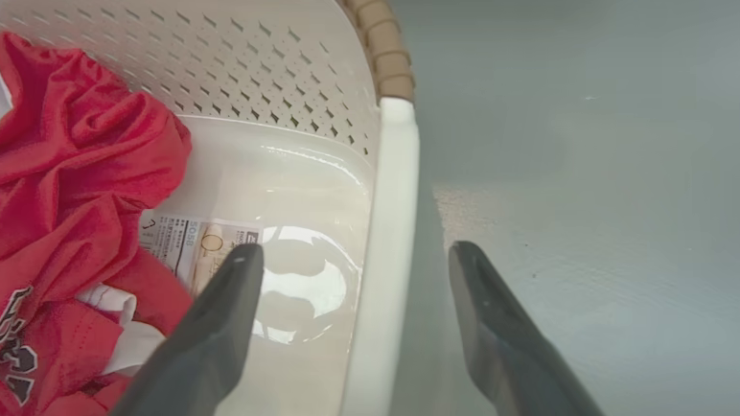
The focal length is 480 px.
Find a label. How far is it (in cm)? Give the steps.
Pixel: (190, 243)
Edges: (191, 294), (202, 220)
Span in the image = sqrt((202 - 191)**2 + (294 - 220)**2) = 75 px
Physical span ~ 4.1 cm
Depth = focal length * physical span / span in the image = 480 * 4.1 / 75 = 26.2 cm
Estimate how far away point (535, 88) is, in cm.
25.1
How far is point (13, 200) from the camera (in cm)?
19.6
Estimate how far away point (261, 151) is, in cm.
26.4
